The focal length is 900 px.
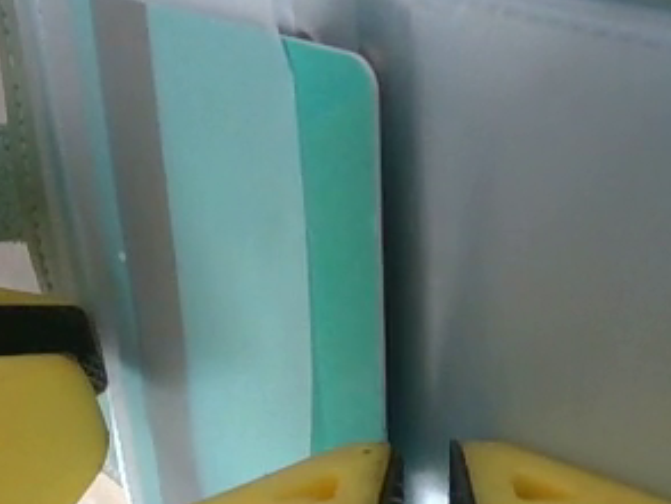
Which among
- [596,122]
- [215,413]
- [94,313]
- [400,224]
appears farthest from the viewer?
[94,313]

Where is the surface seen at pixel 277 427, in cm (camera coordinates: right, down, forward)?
(-0.7, 2.1, 11.2)

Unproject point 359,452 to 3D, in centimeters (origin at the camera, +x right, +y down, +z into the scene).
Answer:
(0.2, 1.9, 8.8)

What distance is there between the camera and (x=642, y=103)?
6.6 cm

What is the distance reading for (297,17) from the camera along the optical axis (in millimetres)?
86

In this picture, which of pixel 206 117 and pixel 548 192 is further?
pixel 206 117

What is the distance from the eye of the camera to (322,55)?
8.5 centimetres

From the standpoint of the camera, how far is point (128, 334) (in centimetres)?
13.8

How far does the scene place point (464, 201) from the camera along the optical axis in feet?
0.270

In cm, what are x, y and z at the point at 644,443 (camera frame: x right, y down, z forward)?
(2.6, 1.6, 7.7)

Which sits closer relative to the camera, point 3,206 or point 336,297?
point 336,297

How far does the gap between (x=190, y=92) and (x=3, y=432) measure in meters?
0.046

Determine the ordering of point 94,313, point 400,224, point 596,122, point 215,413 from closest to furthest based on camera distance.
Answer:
point 596,122, point 400,224, point 215,413, point 94,313

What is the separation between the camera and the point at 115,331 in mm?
141

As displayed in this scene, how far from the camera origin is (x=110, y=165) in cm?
12.5

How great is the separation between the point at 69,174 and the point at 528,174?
8.3 centimetres

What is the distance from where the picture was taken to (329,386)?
9.9 cm

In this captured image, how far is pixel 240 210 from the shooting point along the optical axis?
0.337ft

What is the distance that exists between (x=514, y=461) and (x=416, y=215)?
0.081ft

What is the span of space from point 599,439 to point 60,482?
0.072 meters

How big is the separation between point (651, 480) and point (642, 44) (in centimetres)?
3.8

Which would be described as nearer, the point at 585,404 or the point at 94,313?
the point at 585,404

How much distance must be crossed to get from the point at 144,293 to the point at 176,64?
0.037 m
